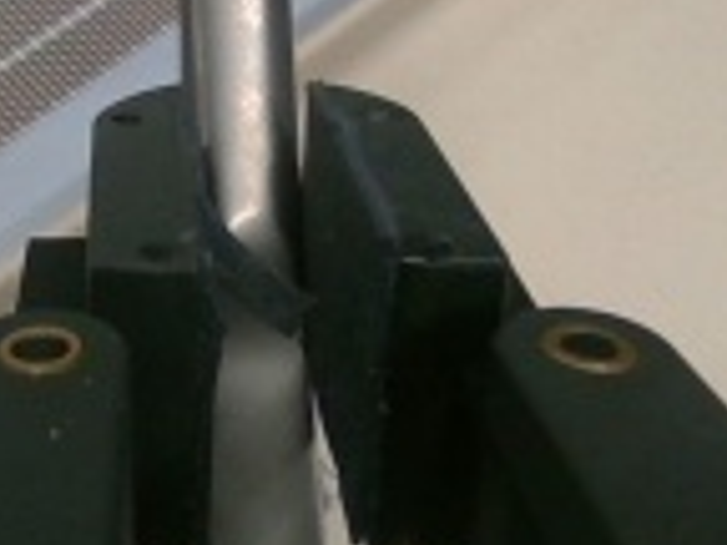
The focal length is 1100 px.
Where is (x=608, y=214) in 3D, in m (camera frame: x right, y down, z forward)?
(0.042, -0.011, 0.205)

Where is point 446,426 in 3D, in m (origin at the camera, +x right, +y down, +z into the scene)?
(0.006, 0.011, 0.083)

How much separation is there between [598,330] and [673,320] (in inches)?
4.87

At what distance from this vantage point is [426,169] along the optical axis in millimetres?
92

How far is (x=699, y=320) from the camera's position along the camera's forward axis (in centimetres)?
20.2

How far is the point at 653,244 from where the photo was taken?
0.673 ft

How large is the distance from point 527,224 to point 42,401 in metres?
0.142

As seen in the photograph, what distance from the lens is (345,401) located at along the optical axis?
0.296ft

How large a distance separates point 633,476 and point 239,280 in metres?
0.045

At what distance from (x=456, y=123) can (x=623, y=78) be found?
0.120 feet

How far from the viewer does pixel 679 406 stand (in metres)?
0.074

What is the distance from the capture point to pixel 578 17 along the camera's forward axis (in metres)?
0.221

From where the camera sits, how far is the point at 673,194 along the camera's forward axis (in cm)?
21.0

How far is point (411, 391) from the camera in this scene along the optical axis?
0.082 metres

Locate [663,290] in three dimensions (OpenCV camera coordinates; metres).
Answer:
(0.050, 0.002, 0.202)

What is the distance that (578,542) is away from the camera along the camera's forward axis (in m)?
0.066

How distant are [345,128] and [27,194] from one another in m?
0.098
